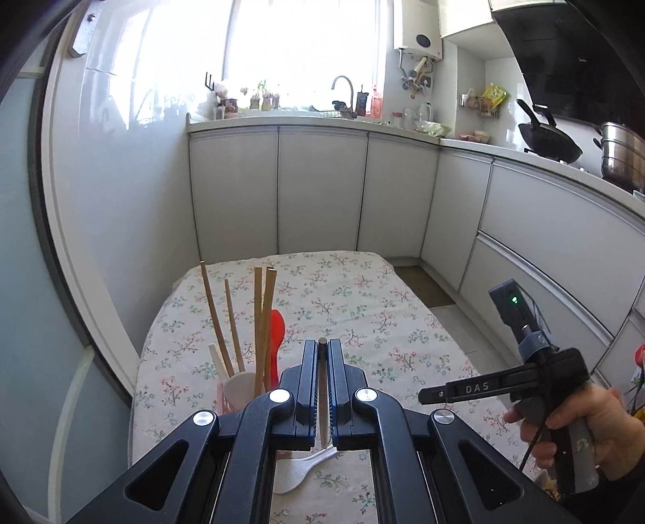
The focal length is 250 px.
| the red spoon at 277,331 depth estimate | 10.6 in |
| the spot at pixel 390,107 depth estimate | 53.7 in |
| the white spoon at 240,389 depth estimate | 9.3 in |
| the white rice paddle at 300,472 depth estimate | 9.6 in |
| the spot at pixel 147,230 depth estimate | 23.5 in |
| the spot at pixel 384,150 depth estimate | 40.8 in |
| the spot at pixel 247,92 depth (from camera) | 47.7 in |
